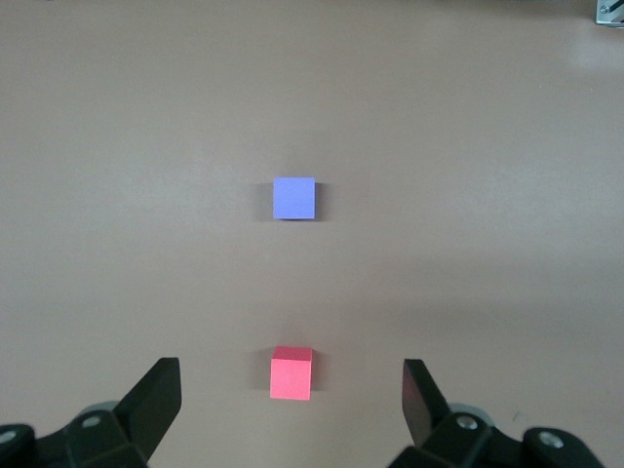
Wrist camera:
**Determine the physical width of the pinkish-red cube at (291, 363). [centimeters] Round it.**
Close to 6 cm.

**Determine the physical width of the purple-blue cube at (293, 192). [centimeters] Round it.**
Close to 6 cm.

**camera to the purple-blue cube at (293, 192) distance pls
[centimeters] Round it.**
Roughly 56 cm.

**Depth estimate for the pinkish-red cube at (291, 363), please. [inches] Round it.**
Looks like 22 in.

